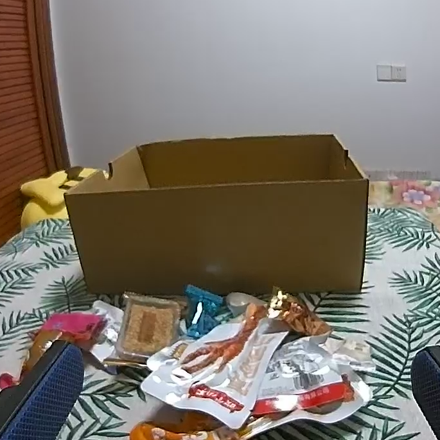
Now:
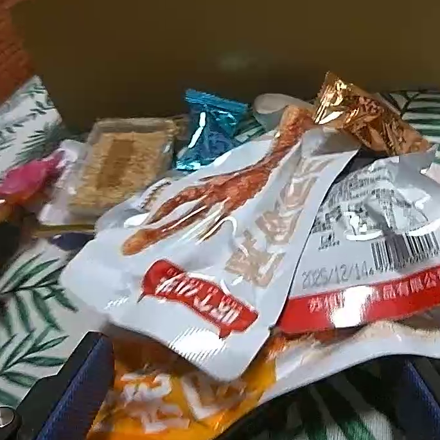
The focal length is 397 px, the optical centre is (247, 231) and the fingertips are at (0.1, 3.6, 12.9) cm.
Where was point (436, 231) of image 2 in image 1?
[323, 372]
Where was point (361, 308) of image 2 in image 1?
[290, 404]
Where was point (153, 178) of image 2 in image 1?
[172, 339]
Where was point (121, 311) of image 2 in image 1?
[179, 402]
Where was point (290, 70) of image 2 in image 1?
[246, 275]
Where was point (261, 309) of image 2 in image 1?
[245, 404]
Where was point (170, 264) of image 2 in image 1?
[201, 384]
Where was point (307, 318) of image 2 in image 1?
[265, 408]
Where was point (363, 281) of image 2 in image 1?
[290, 393]
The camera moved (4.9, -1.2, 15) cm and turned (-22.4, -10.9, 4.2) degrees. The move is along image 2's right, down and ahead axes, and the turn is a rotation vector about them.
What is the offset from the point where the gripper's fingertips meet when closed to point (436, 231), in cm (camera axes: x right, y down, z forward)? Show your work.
In image 1: (323, 372)
Lens distortion: too large to triangulate
Estimated depth ≈ 11.2 cm
Right of the camera ≈ 5.8 cm
Down from the camera ≈ 0.0 cm
Offset = (right, down, depth) - fingertips = (5.8, 0.0, 11.2) - (0.1, 3.6, 12.9) = (5.7, -3.6, -1.7) cm
Would closing now pinch that exact spot? no
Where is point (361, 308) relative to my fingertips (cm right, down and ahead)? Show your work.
In image 1: (290, 404)
Lens distortion: too large to triangulate
Estimated depth ≈ 11.1 cm
Right of the camera = (x - centre x) * depth / focal length = (361 - 247) * 11.1 / 397 = 3.2 cm
Down from the camera = (y - centre y) * depth / focal length = (308 - 231) * 11.1 / 397 = 2.2 cm
Offset = (right, down, depth) - fingertips = (3.2, 2.2, 11.1) - (0.1, 3.6, 12.9) = (3.1, -1.4, -1.8) cm
Would closing now pinch that exact spot? no
